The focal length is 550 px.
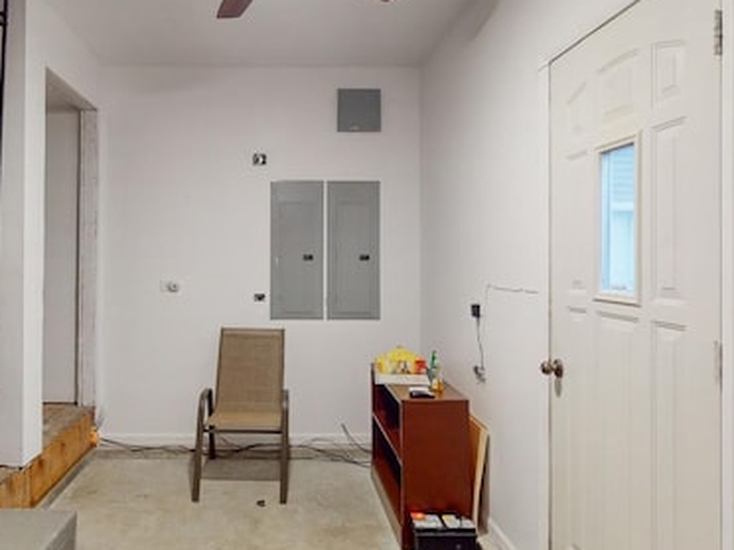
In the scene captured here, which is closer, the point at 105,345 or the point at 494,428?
the point at 494,428

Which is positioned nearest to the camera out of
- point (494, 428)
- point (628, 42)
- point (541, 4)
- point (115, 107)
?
point (628, 42)

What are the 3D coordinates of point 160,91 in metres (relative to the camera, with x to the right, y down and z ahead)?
(-1.56, -1.38, 3.96)

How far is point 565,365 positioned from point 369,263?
2.23m

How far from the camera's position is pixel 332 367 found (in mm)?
4144

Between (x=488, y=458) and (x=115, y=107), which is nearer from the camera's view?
(x=488, y=458)

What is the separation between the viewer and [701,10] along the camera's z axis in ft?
4.62

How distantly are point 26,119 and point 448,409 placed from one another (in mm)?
2612

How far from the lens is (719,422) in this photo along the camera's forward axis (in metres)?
1.38

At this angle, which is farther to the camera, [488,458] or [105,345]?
[105,345]

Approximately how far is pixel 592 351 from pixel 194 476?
2322 mm

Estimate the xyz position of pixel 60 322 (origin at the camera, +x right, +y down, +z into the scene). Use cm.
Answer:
(-227, 35, 385)

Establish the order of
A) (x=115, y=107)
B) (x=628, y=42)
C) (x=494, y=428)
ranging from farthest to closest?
(x=115, y=107), (x=494, y=428), (x=628, y=42)

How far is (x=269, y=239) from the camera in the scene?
407 centimetres

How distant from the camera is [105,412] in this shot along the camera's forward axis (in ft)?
12.9

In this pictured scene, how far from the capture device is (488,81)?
2.83m

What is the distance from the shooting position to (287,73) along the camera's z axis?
4047mm

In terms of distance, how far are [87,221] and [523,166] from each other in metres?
3.05

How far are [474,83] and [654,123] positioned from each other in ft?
5.19

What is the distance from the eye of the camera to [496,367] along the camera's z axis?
2740 millimetres

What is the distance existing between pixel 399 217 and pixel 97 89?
243 cm

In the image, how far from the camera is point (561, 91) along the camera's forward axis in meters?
2.10

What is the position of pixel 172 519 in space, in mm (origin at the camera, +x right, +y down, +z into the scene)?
(-1059, 1320, 2902)
